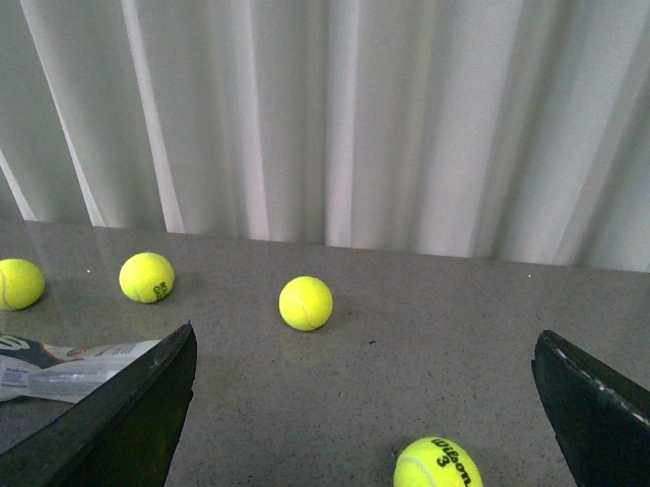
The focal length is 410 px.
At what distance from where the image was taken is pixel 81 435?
63 mm

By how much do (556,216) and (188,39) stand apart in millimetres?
625

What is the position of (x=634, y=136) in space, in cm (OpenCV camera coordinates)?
(45.2, -16.4, 58.6)

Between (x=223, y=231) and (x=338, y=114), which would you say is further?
(x=223, y=231)

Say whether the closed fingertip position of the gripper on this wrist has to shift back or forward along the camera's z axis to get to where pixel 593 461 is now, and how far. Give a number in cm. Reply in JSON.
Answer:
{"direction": "back", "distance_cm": 2.0}

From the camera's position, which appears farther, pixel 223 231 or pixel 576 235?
pixel 223 231

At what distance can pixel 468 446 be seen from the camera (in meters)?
0.388

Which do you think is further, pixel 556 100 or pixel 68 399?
pixel 556 100

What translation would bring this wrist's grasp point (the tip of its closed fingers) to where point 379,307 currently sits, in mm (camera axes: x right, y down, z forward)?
(68, 62, 472)

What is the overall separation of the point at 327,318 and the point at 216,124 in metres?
0.378

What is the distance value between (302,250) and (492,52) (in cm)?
41.1

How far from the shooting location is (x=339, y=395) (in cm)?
43.8

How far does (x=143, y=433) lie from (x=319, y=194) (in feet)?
2.088

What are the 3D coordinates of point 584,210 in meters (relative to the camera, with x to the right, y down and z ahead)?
(0.411, -0.060, 0.636)

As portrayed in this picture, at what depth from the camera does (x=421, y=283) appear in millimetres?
630

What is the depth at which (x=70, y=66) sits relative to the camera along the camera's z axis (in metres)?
0.603

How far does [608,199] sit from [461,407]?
0.452 m

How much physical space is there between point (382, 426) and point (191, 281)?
36.0cm

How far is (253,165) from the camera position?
0.662m

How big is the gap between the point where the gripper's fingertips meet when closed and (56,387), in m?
0.384

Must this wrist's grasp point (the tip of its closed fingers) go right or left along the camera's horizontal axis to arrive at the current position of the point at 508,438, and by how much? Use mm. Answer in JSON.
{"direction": "right", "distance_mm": 172}

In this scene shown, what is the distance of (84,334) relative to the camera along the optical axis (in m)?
0.512

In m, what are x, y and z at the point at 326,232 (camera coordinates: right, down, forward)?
(0.002, -0.028, 0.731)

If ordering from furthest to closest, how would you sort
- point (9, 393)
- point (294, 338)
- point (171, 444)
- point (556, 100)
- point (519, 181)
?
point (519, 181)
point (556, 100)
point (294, 338)
point (9, 393)
point (171, 444)

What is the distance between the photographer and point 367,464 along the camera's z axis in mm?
370

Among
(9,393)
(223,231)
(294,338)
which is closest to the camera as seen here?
(9,393)

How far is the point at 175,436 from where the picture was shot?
8.9 cm
